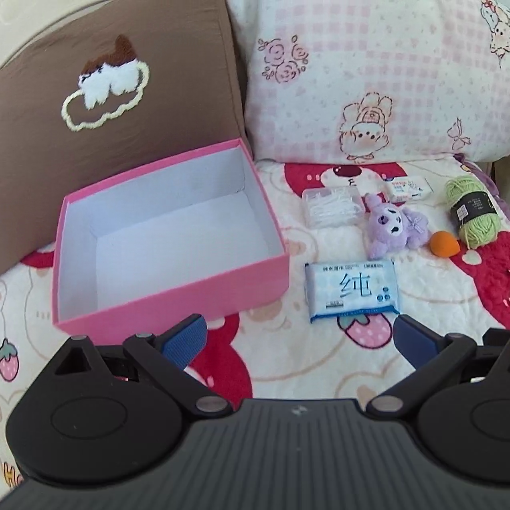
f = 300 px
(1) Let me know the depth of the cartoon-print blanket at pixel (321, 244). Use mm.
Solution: roughly 443 millimetres
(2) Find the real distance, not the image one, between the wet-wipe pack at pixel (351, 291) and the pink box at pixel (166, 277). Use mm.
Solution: roughly 259 millimetres
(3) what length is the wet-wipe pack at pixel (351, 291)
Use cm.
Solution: roughly 12.4 centimetres
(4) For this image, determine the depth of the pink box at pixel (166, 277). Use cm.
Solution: roughly 40.3 centimetres
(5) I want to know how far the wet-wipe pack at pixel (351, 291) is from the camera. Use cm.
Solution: roughly 38.1 centimetres
